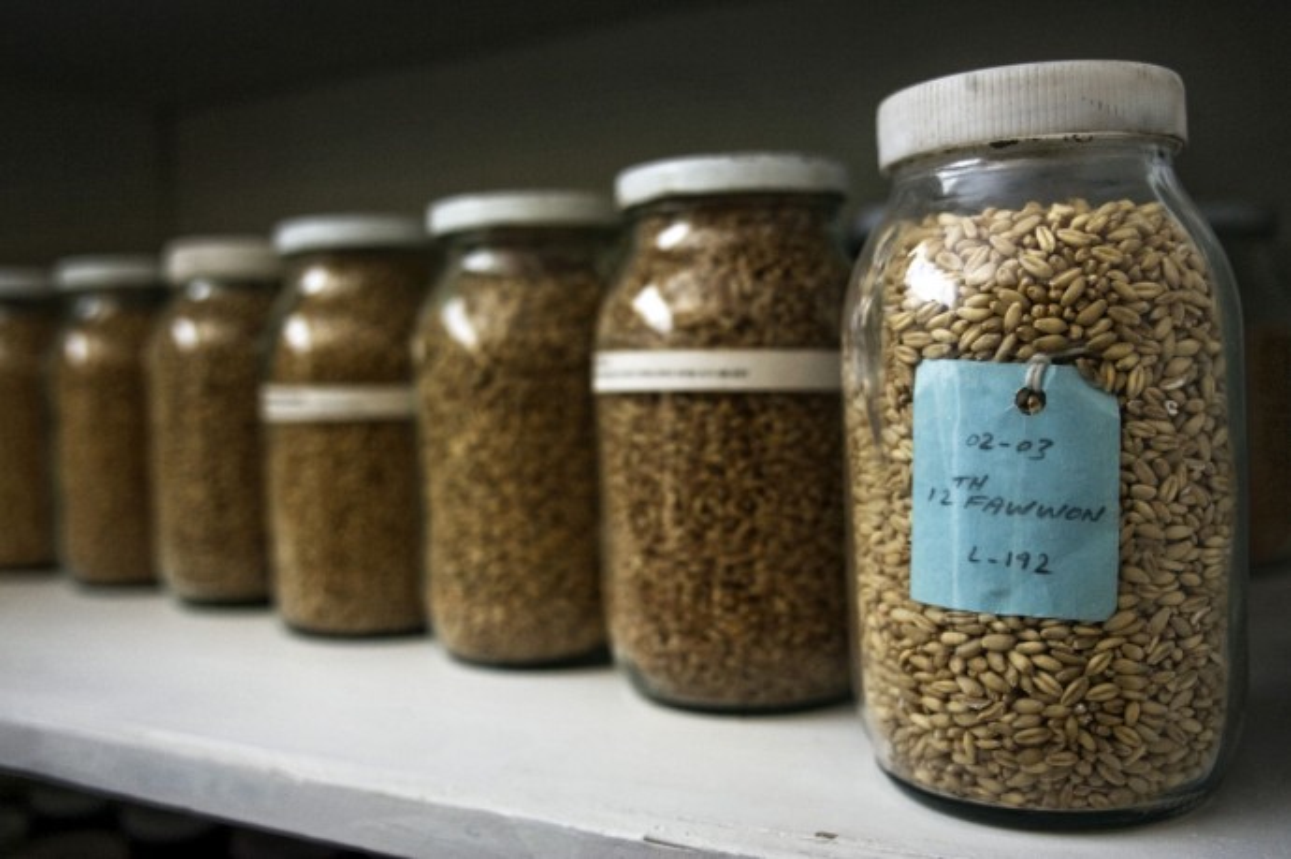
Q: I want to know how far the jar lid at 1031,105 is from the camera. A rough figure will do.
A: 38 cm.
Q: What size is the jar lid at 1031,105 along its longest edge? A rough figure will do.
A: 7 cm.
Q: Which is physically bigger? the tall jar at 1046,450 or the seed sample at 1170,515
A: The tall jar.
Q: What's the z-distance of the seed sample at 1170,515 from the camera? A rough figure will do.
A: 38 cm.
